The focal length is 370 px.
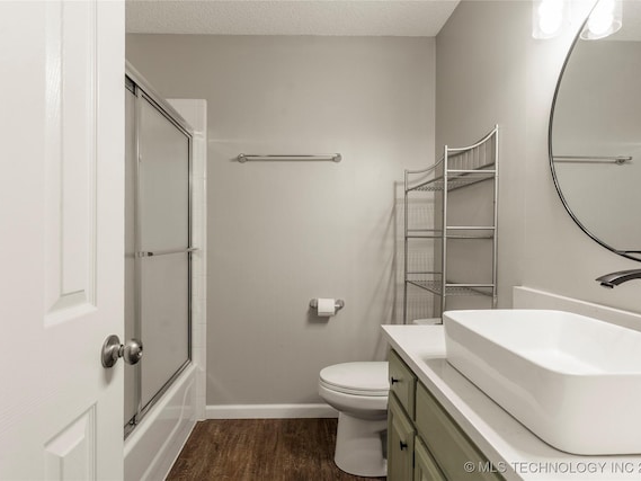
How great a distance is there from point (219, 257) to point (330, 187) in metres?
0.82

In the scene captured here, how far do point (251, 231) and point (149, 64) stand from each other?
121 cm

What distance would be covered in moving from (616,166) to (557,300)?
438 millimetres

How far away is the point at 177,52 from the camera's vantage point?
2.27 meters

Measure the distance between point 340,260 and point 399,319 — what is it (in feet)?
1.71

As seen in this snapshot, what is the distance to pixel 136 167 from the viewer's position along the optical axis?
1.44m

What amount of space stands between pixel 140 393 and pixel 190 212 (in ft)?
3.47

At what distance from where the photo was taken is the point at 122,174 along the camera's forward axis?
74 cm

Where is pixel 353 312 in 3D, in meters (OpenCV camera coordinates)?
(0.20, 0.45, 2.34)

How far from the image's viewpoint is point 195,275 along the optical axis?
2252 millimetres

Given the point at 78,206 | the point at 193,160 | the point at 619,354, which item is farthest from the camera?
the point at 193,160

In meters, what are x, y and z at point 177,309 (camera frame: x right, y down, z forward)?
(-0.77, 0.37, 1.98)

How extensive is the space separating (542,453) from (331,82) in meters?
2.21

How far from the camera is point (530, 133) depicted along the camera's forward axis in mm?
1367

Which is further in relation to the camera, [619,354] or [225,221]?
[225,221]

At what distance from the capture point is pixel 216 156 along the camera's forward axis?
2.29 meters

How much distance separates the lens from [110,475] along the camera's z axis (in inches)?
27.9

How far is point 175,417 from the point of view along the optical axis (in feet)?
6.11

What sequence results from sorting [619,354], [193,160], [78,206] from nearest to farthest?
[78,206], [619,354], [193,160]

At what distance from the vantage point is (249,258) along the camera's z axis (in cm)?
231

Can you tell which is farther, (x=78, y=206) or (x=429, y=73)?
(x=429, y=73)

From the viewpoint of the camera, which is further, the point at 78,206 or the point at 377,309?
the point at 377,309

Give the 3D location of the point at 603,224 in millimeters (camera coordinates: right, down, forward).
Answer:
(770, -43, 1040)
